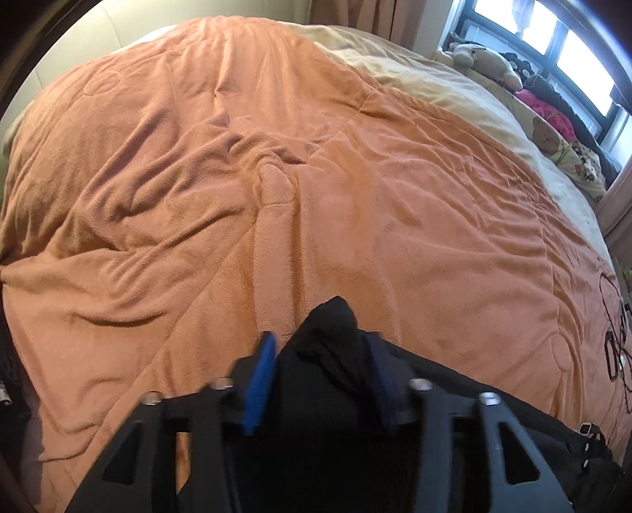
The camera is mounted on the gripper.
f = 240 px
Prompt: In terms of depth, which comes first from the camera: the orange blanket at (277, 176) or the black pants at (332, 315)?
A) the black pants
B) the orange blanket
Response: A

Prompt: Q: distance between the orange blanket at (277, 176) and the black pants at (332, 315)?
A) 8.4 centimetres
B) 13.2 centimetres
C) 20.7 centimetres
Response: B

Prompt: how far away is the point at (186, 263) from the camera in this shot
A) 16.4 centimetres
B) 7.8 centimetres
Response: A

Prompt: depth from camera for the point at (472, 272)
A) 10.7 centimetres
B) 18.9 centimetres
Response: B

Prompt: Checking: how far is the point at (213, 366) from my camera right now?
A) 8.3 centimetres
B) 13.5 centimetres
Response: B

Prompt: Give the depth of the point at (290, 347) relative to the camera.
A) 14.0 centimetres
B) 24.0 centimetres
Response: A

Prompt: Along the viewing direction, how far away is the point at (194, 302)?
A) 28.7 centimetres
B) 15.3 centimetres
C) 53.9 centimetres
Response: B

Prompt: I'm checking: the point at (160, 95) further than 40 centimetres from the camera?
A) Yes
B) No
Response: B

